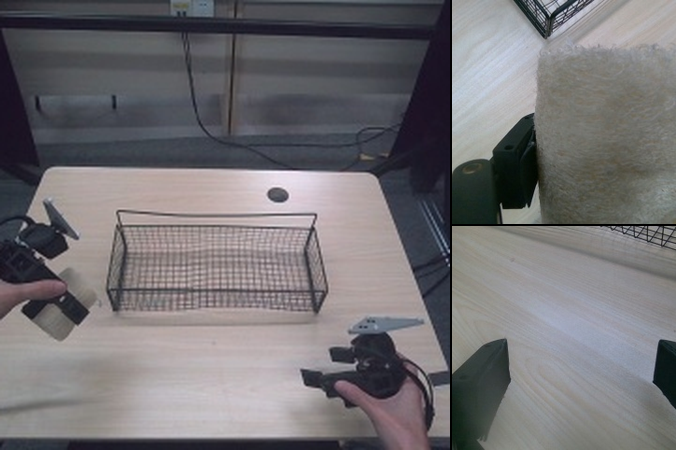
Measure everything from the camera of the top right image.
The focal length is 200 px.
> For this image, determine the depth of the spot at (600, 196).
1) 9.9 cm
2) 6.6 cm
2
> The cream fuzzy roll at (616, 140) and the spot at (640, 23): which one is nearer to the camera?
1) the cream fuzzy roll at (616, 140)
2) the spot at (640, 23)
1
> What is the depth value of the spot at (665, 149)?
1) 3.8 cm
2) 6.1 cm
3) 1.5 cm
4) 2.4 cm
2
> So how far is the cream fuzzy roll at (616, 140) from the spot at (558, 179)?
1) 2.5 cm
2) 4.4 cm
1
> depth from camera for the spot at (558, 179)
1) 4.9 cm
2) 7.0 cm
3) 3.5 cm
2
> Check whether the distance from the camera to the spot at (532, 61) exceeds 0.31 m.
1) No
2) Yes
1
